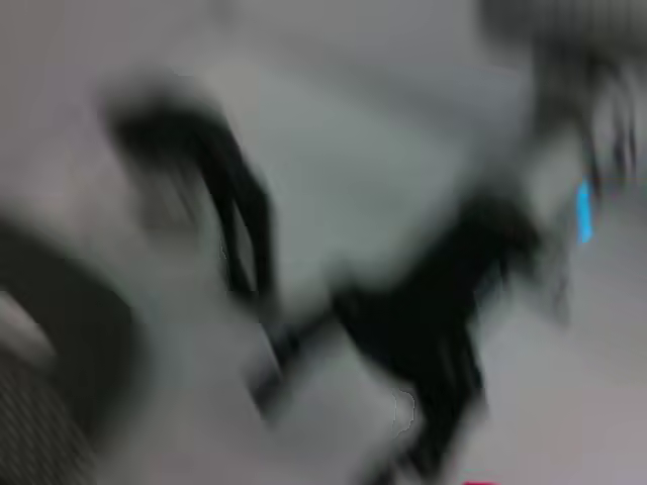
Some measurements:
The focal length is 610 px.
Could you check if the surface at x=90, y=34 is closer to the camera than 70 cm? Yes
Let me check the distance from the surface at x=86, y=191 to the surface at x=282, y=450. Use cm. 26.7 cm
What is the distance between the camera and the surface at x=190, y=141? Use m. 0.385 m
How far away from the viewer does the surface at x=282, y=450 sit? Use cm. 38.9 cm
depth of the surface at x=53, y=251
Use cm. 20.5 cm
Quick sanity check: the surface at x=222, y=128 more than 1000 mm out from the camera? No
